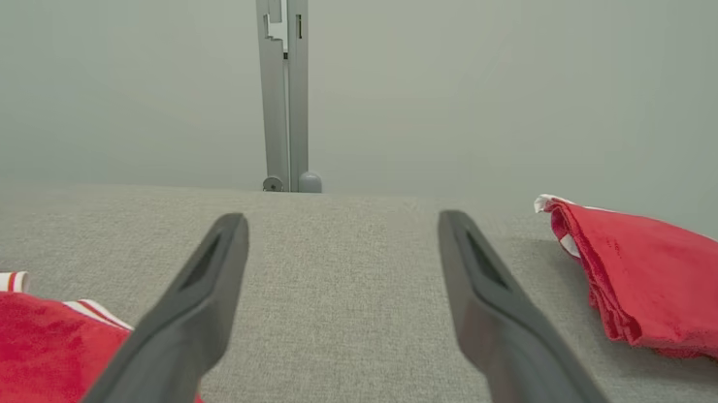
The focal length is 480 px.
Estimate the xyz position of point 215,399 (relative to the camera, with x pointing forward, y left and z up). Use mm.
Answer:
(242, 74, -102)

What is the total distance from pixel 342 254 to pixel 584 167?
22.03 inches

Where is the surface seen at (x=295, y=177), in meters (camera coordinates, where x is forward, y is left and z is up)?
(0.768, 0.105, 0.038)

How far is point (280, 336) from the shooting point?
28.3 cm

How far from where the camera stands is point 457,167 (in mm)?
766

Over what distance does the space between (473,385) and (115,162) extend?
67.7 centimetres

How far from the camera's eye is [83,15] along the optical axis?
2.069 ft

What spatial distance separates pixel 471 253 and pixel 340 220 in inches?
12.26

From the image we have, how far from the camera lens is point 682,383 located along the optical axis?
282mm

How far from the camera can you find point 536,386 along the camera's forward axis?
71 millimetres

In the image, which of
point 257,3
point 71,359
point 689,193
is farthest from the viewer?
point 689,193

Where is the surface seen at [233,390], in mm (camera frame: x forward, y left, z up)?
(249, 66, -100)

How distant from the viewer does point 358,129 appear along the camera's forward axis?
731 millimetres

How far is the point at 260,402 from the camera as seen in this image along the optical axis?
24.4cm

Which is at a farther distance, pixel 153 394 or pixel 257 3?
pixel 257 3

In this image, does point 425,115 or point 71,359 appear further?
point 425,115

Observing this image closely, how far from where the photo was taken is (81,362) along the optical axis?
0.681ft

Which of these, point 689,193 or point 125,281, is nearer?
point 125,281

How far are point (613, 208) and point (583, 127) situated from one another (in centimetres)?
16.2

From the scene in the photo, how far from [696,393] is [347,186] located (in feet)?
1.833

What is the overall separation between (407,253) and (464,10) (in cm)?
42.2

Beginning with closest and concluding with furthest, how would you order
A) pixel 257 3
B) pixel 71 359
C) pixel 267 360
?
pixel 71 359 < pixel 267 360 < pixel 257 3

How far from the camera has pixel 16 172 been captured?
2.437 feet
